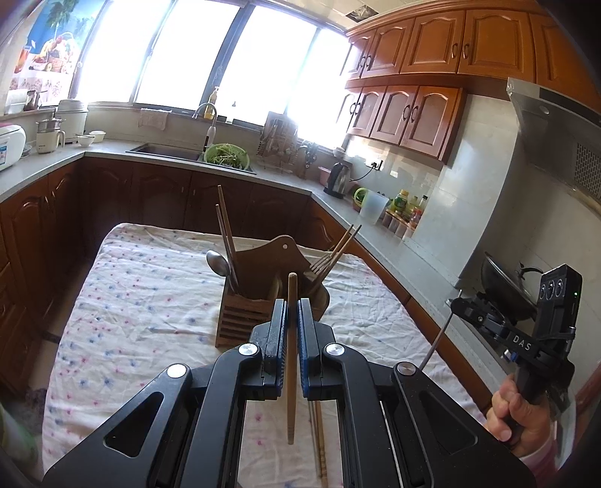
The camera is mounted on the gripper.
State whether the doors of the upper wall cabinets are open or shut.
They are shut.
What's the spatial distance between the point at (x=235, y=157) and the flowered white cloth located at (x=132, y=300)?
127.0 centimetres
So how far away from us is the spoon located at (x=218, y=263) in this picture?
26.0 centimetres
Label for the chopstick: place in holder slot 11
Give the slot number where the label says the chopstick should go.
The chopstick should go in slot 11.
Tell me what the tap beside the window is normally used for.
It is used to run water into the sink for washing or filling things.
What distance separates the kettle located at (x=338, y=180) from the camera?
147.0 centimetres
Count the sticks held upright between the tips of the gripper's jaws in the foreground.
There is one stick between the jaws.
